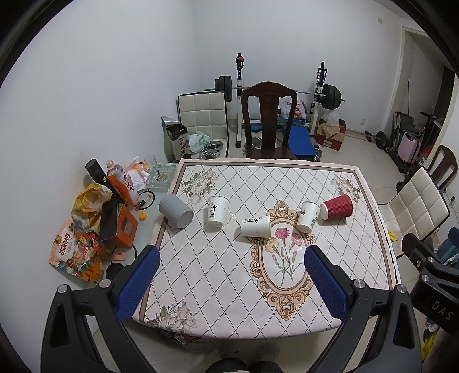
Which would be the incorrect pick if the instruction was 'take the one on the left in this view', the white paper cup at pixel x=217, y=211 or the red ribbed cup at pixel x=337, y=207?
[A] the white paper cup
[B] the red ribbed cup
B
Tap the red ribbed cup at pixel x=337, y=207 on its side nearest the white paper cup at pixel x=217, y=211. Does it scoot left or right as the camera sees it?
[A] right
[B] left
A
